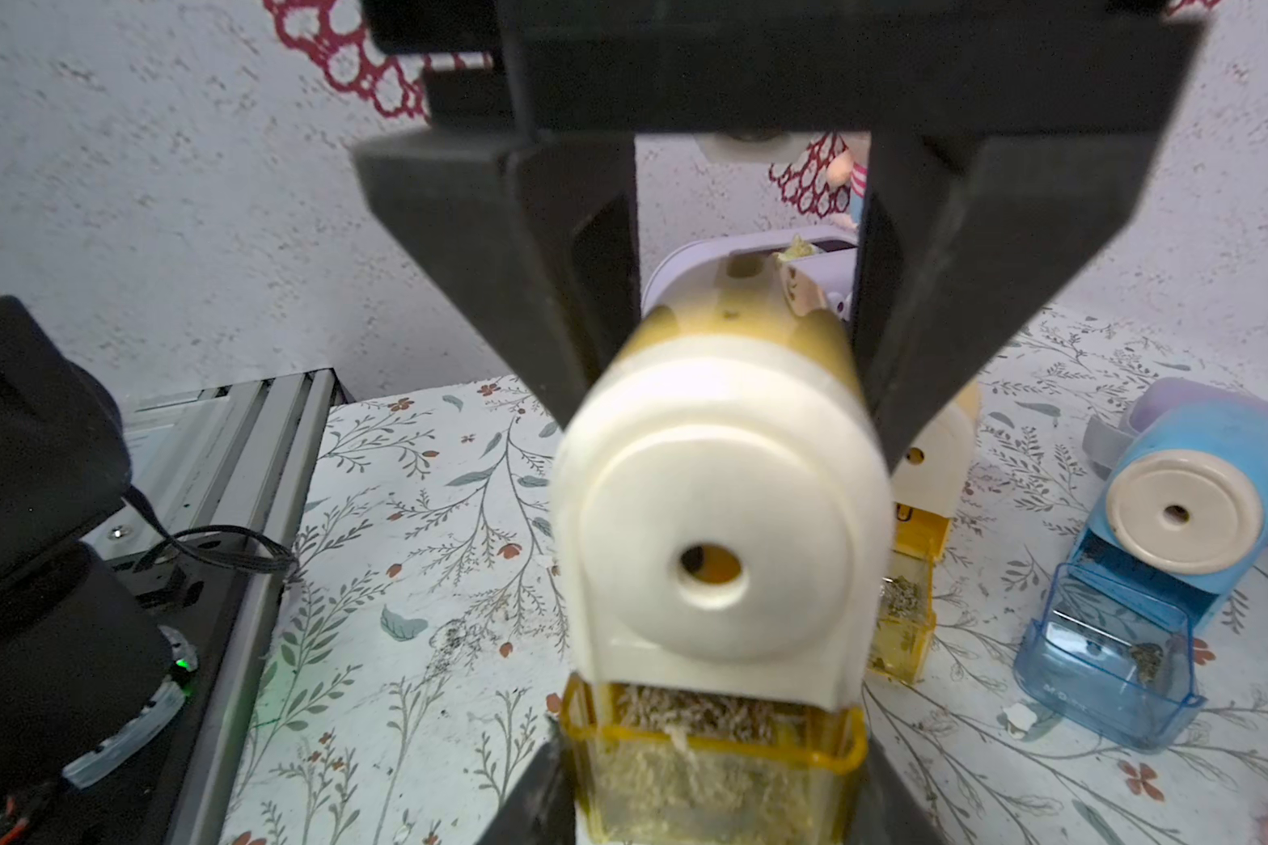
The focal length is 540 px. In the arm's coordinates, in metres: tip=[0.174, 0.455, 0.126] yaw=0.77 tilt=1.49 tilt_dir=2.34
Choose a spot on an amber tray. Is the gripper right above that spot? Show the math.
Amber tray: pixel (714, 792)
Going straight down, the gripper lands at: (713, 779)
Gap right in the picture: about 0.001 m
Gap up in the picture: about -0.004 m
Picture right, in the arm's axes = (cos(yaw), sin(yaw)) = (cos(0.77), sin(0.77)) = (0.718, 0.696)
Picture up, in the arm's axes = (-sin(yaw), cos(yaw)) = (-0.696, 0.718)
Move = gap right * picture right + gap up * picture up = 0.001 * (0.718, 0.696) + (-0.004) * (-0.696, 0.718) = (0.004, -0.002) m
Target = tip + move = (0.174, 0.455) + (0.004, -0.002) = (0.178, 0.453) m
Length of the move = sqrt(0.004^2 + (-0.002)^2) = 0.004 m
Lined up (within 0.02 m)? 0.004 < 0.02, so yes
